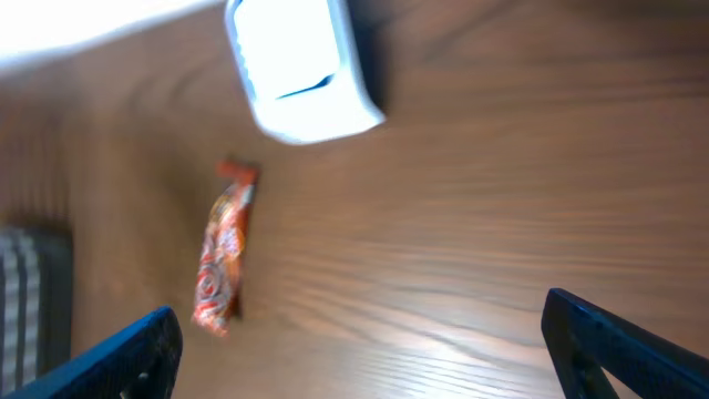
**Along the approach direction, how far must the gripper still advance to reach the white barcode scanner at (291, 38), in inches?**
About 8.2 inches along the axis.

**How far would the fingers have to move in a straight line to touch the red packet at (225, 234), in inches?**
That's about 11.7 inches.

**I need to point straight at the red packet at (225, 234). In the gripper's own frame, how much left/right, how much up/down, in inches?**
Go 5.1 inches to the left and 4.4 inches down.

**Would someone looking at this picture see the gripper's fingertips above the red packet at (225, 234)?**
No.

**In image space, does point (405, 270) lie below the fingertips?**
No.

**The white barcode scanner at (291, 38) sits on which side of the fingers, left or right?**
Left!

